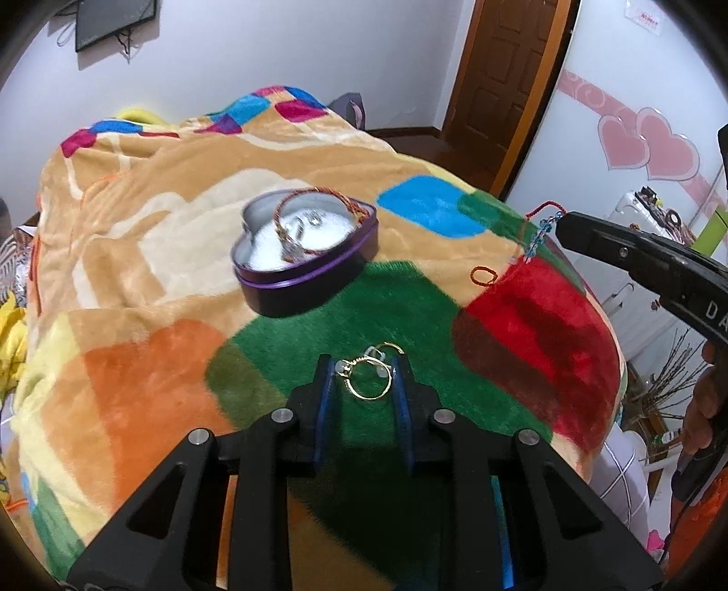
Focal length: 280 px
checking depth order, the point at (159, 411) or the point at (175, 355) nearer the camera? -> point at (159, 411)
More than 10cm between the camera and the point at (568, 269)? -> yes
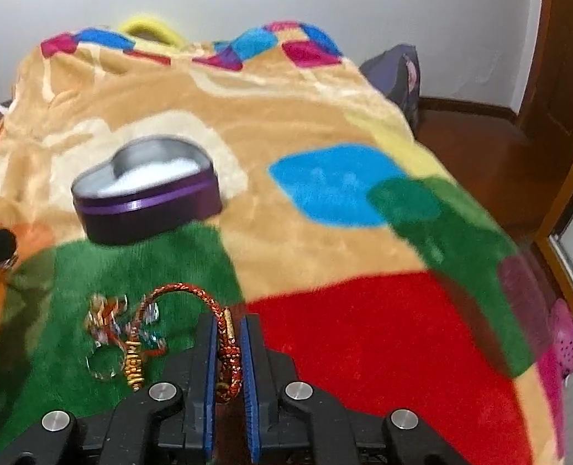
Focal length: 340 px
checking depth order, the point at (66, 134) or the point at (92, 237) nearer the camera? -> point at (92, 237)
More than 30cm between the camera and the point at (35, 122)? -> yes
